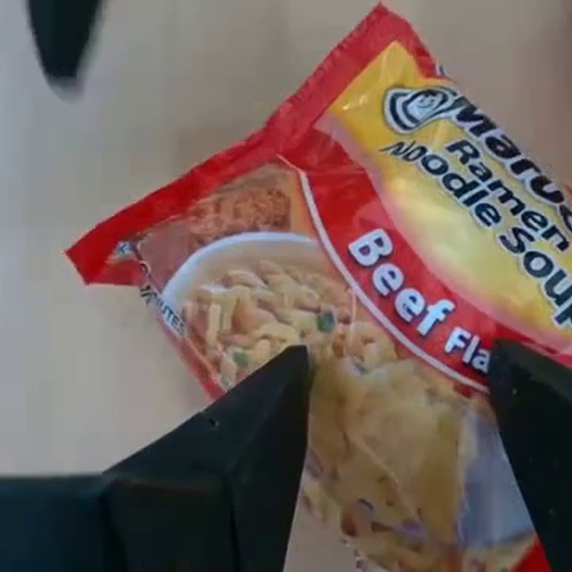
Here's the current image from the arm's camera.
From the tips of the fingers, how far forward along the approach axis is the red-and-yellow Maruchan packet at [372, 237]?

1.5 centimeters

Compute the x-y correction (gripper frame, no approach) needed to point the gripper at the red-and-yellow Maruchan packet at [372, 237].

0.6 centimeters to the left, 2.6 centimeters up

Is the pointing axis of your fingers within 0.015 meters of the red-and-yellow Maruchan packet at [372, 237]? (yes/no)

no

